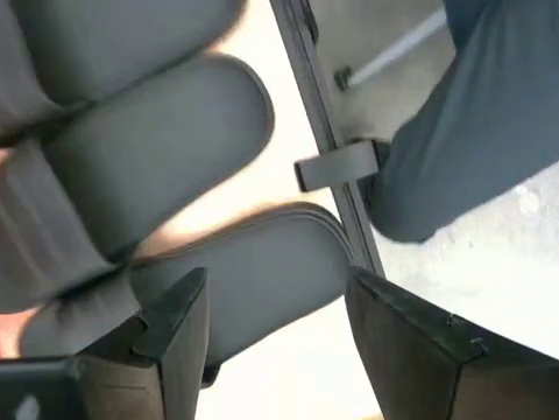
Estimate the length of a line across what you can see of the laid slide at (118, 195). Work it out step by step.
Real span: about 9.7 cm
Edges: (78, 116), (141, 240)
Span in the image = sqrt((141 - 78)^2 + (240 - 116)^2) = 139 px
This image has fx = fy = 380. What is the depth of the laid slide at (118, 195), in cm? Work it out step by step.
Distance from the camera = focal length * real span / span in the image = 380 * 9.7 / 139 = 26.5 cm
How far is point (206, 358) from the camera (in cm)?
29.7
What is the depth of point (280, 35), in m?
0.261
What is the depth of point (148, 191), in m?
0.270
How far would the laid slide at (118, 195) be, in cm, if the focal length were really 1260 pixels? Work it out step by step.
Distance from the camera = focal length * real span / span in the image = 1260 * 9.7 / 139 = 87.9 cm
